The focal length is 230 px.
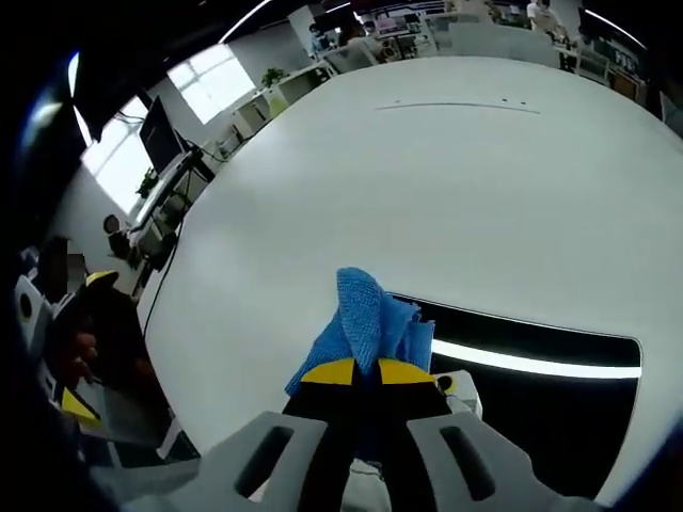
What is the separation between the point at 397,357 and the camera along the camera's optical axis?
0.110 metres

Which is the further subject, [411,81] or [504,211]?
[411,81]

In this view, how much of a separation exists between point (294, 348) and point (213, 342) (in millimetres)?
111

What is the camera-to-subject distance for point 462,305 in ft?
0.441

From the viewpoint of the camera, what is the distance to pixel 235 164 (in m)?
0.507

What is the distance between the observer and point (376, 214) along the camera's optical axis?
0.676ft

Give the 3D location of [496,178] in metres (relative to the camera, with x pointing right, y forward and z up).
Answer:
(0.142, 0.178, 0.080)

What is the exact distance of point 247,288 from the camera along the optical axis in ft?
0.717

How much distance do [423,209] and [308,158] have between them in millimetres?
218

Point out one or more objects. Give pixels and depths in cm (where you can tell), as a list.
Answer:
- cloth (368, 320): 11.0 cm
- black mirror (534, 373)

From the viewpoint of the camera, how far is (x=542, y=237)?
133 mm

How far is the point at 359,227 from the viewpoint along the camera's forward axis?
20.5cm

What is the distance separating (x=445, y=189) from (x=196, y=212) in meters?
0.527

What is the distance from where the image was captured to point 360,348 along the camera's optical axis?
10.3 centimetres

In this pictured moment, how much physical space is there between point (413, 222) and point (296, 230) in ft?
0.405

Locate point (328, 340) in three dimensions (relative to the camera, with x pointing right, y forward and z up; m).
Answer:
(-0.013, 0.118, -0.045)

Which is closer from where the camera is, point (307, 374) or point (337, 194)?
point (307, 374)

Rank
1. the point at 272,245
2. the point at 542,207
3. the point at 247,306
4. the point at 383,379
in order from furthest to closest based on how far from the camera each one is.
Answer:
the point at 272,245
the point at 247,306
the point at 542,207
the point at 383,379
